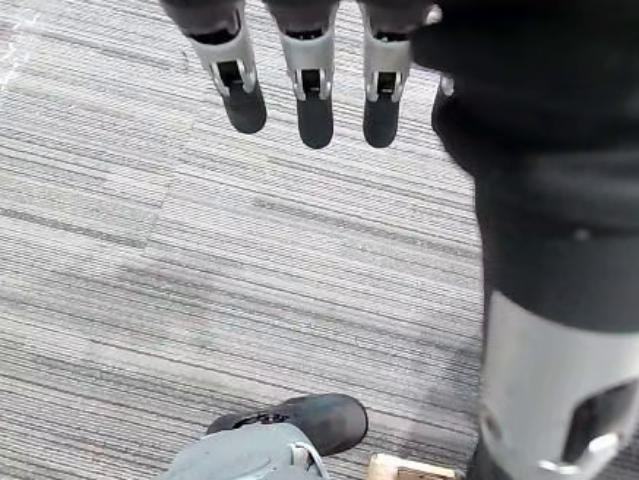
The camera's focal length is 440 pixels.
Q1. Q: distance between the spot at (604, 30) and the spot at (614, 467) in cm?
A1. Approx. 62.1 centimeters

Q2. Give me the range from the camera to the spot at (614, 467). Report lengths in cm.
A2. Approx. 49.2 centimeters

Q3. How far apart are the spot at (540, 243) and the spot at (410, 436) in real space, point to point in cm?
A3. Approx. 51.6 centimeters

Q4. Which is further into the scene, the spot at (350, 264) or the spot at (604, 30)?
A4. The spot at (350, 264)

